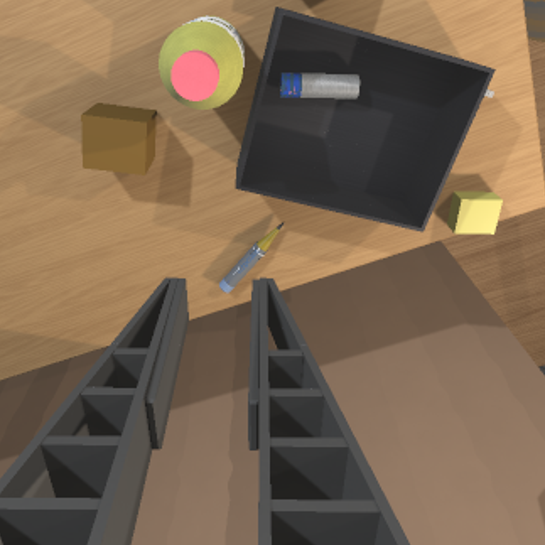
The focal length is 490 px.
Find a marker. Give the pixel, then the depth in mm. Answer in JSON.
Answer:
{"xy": [248, 260], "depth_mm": 517}

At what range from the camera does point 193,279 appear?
0.54 m

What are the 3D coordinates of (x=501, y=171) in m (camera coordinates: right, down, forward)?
(0.232, -0.103, 0.493)

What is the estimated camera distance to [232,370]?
102.1 cm

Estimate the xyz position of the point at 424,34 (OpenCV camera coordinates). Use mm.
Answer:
(135, -213, 423)

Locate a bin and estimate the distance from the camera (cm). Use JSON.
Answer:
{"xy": [363, 135], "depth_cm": 46.5}

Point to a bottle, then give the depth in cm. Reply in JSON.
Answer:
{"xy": [199, 66], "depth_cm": 29.5}

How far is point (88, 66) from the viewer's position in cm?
42.3

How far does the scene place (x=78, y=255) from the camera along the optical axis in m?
0.52

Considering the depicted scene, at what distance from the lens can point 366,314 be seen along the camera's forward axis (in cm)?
101.8

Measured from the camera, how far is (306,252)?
20.95 inches

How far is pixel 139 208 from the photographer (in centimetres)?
49.7

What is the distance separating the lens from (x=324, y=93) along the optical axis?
424 millimetres

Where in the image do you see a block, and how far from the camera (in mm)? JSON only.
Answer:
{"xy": [118, 139], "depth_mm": 410}

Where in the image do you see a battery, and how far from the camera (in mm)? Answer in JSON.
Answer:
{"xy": [319, 85], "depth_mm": 419}
